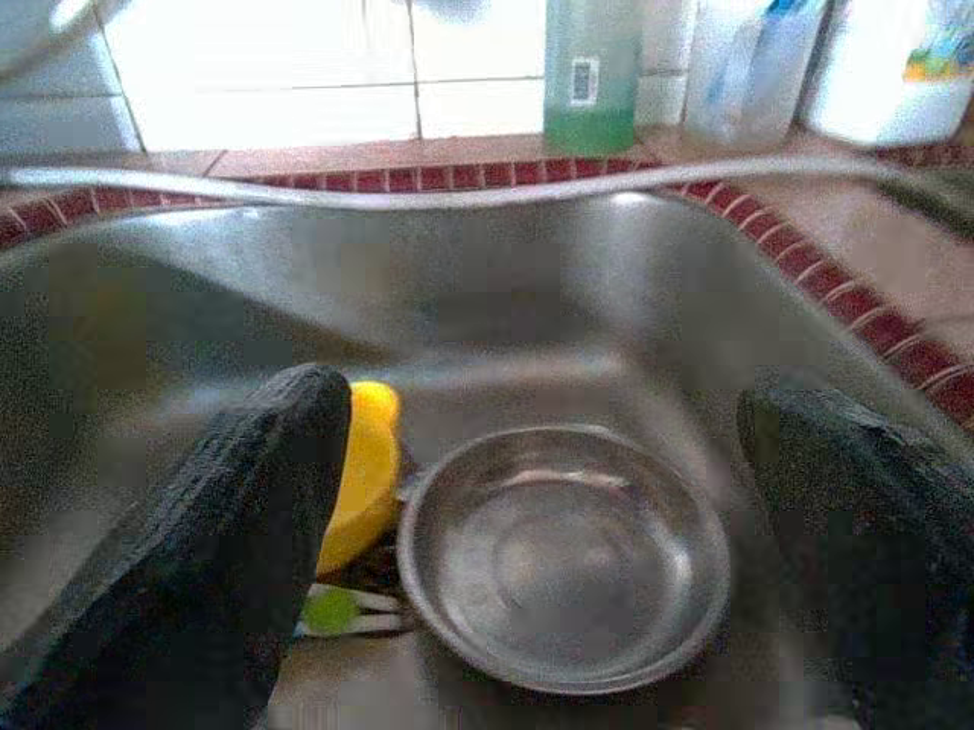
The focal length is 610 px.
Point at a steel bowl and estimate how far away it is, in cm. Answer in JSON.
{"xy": [565, 555], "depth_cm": 31.4}
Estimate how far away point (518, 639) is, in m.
0.279
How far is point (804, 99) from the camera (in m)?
0.394
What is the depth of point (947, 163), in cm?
36.4
